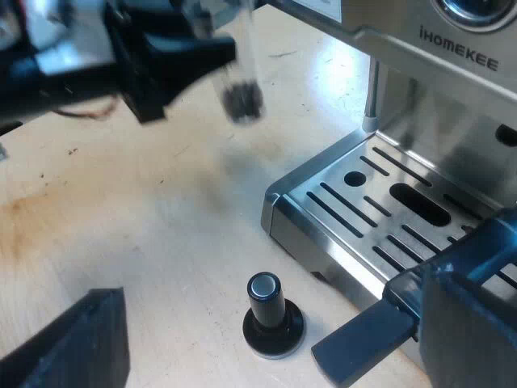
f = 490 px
<question>The black knob — depth? Give it in mm. Number only.</question>
<answer>370</answer>
<question>Please estimate how far the black knob at pixel (272, 315) lies from the steam wand at pixel (371, 89). Give it in mm. Number only.</question>
<answer>199</answer>
<question>I'd like to know the width of the black knob. Give it in mm. Number only.</question>
<answer>46</answer>
<question>Checking: how far is the steam wand from my camera right now? Give it in mm. Number only.</question>
<answer>406</answer>
